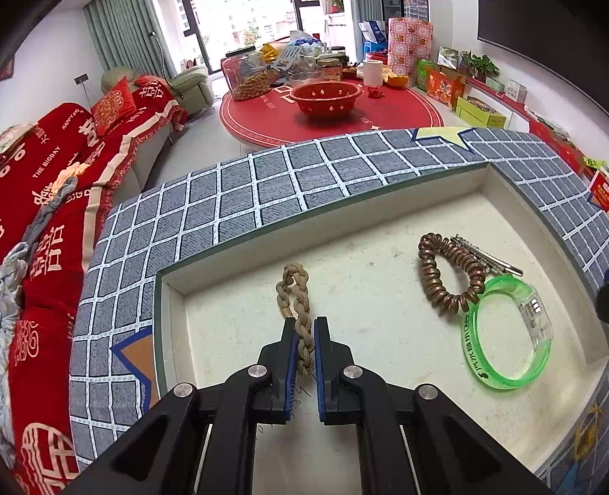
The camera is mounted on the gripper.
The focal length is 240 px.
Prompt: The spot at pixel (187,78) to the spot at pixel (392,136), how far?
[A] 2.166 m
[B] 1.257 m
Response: A

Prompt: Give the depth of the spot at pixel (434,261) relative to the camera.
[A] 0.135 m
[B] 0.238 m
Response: A

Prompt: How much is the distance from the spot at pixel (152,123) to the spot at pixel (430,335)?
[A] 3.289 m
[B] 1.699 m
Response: B

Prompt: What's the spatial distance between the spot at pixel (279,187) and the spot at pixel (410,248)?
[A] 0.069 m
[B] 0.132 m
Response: B

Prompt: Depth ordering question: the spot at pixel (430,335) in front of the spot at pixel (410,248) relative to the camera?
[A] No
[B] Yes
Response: B

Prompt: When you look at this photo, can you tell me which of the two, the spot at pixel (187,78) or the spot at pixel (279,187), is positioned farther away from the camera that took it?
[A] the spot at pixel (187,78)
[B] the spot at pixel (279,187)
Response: A

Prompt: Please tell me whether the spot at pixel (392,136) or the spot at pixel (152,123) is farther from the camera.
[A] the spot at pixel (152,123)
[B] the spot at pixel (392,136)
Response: A

